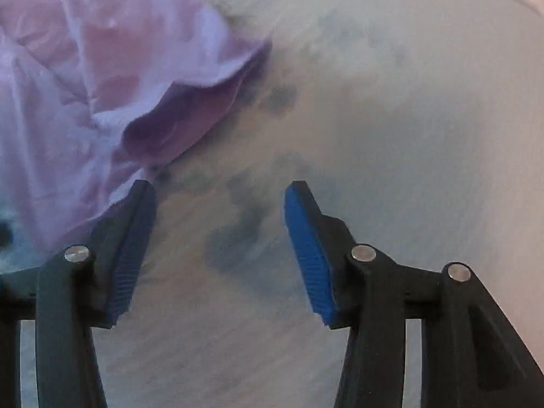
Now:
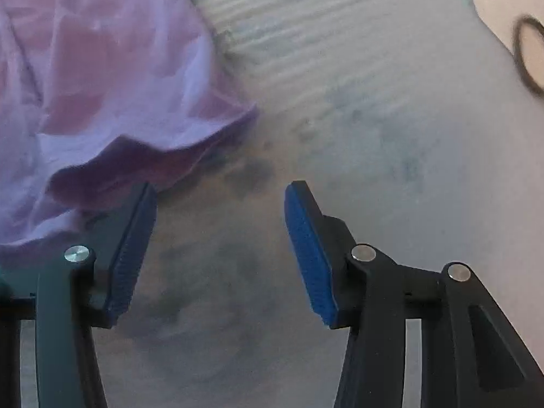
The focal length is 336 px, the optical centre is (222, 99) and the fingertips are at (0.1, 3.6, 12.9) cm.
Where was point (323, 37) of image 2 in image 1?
out of view
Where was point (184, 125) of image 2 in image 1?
[216, 70]
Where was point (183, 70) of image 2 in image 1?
[199, 34]
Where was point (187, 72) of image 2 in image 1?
[203, 34]
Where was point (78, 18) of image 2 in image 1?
[93, 22]
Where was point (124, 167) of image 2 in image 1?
[178, 114]
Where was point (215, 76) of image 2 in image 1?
[227, 32]
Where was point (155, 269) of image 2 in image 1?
[225, 196]
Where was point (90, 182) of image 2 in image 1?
[152, 137]
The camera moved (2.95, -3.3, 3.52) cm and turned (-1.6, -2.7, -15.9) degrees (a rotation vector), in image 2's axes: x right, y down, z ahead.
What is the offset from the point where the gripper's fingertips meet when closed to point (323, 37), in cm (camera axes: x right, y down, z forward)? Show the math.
In image 1: out of view, so can't triangulate
Estimated depth ≈ 19.2 cm
Right of the camera ≈ 6.1 cm
Down from the camera ≈ -3.7 cm
Offset = (right, down, depth) - fingertips = (6.1, -3.7, 19.2) - (0.1, 3.6, 12.9) = (6.0, -7.3, 6.3) cm
Between the fingers? no
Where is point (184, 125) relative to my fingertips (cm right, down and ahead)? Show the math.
In image 1: (216, 70)
Lens distortion: small
Corrected for the turn = (216, 70) rotated by (1.6, 2.7, 15.9) degrees = (241, 62)
Disparity in y = 62 - 125 = -63 px
Pixels from centre = 62 - 99 = -37 px
Depth = (focal length * move down - pixels from centre * move ahead) / disparity = (336 * (-3.3) - (-37) * 3.52) / (-63) = (-1108.8 - (-130.24)) / (-63) = -978.56 / (-63) = 15.5 cm
Right of the camera = (x - centre x) * depth / focal length = (184 - 222) * 15.5 / 336 = -1.8 cm
Down from the camera = (y - centre y) * depth / focal length = (125 - 99) * 15.5 / 336 = 1.2 cm
Offset = (right, down, depth) - fingertips = (-1.8, 1.2, 15.5) - (0.1, 3.6, 12.9) = (-1.9, -2.4, 2.6) cm
Between the fingers? no
